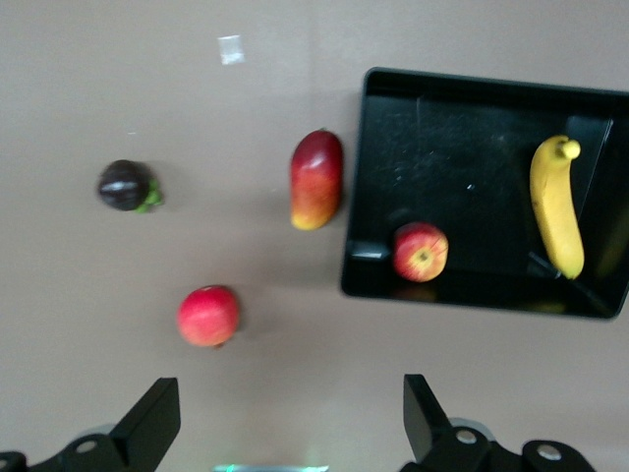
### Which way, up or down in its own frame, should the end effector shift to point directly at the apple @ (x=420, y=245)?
Up.

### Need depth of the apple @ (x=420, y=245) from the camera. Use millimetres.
451 millimeters.

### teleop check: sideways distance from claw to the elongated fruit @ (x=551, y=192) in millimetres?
Right: 285 millimeters.

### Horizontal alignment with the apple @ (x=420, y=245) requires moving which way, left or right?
Right.

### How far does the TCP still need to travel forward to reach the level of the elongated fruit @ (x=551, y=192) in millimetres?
290 millimeters.

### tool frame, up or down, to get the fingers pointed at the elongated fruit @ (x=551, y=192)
Up.

